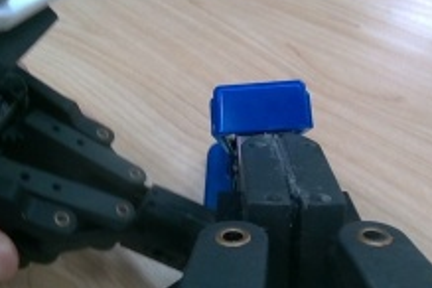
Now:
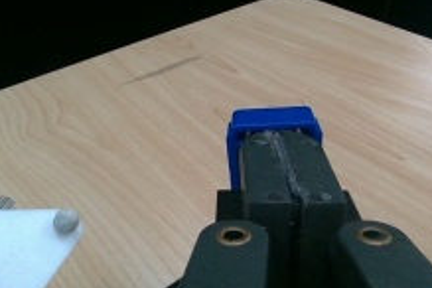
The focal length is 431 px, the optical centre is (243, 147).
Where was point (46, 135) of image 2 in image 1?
hidden
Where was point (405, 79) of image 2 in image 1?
out of view
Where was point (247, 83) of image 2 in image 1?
out of view
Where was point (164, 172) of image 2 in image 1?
[147, 46]
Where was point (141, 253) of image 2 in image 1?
[132, 102]
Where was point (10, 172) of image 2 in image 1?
hidden
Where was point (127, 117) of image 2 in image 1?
[108, 9]
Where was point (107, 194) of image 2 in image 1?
[97, 64]
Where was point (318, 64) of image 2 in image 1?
out of view
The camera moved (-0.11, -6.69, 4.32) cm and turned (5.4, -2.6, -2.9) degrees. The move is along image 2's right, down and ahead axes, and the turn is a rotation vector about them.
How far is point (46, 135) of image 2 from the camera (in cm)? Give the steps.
In image 1: hidden, so can't triangulate
Estimated depth ≈ 33.8 cm
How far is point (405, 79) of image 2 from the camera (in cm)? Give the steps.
In image 1: out of view, so can't triangulate
Estimated depth ≈ 38.7 cm
